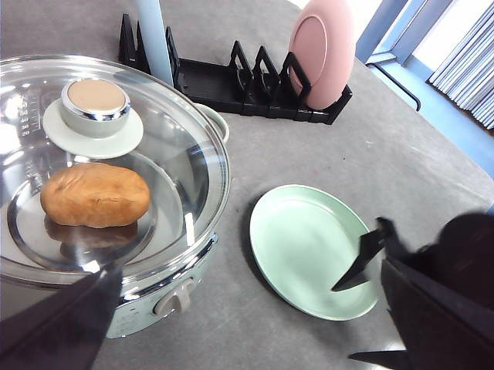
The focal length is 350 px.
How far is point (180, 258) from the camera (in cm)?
27.3
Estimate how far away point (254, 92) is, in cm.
65.7
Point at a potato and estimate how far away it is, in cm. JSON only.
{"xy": [98, 196], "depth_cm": 32.6}
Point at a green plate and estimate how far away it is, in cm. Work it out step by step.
Location: (306, 233)
Endpoints: (303, 186), (319, 317)
Apparent span = √((319 - 303)² + (317 - 186)²) = 132 px
Actual span ≈ 19.4 cm
Depth = focal length × actual span / apparent span = 350 × 19.4 / 132 = 51.4 cm
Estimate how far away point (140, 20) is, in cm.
45.0
